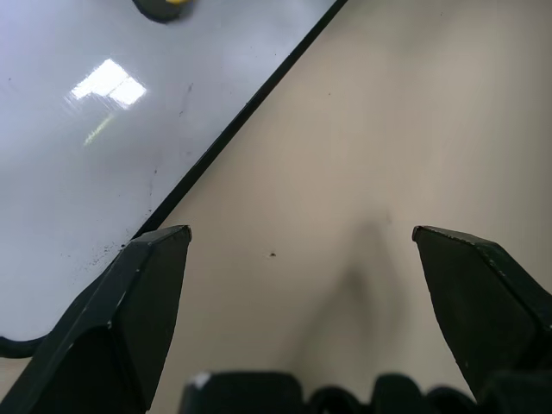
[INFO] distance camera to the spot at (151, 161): 126mm.
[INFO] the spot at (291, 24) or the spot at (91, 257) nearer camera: The spot at (91, 257).
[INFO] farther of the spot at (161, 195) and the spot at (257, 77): The spot at (257, 77).
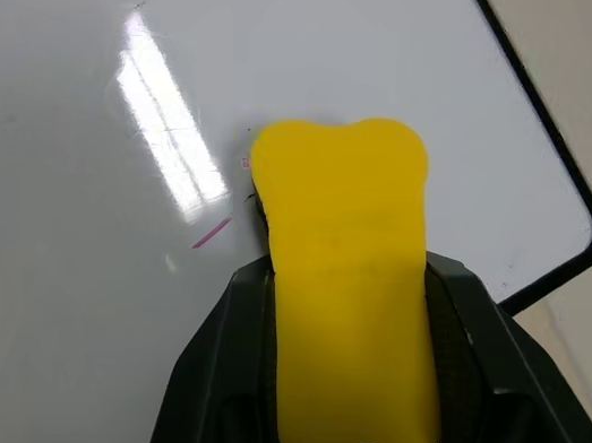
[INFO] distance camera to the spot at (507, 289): 115mm.
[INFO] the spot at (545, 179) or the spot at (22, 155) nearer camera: The spot at (22, 155).
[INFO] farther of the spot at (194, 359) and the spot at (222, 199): The spot at (222, 199).
